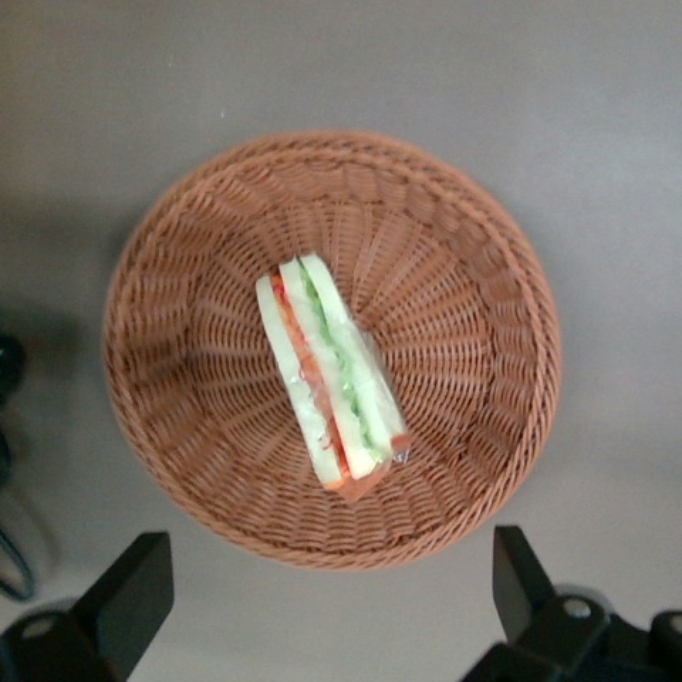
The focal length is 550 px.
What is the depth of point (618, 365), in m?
0.41
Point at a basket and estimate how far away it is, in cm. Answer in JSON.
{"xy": [480, 256], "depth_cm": 35.4}
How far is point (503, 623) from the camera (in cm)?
13.5
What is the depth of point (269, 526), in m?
0.40
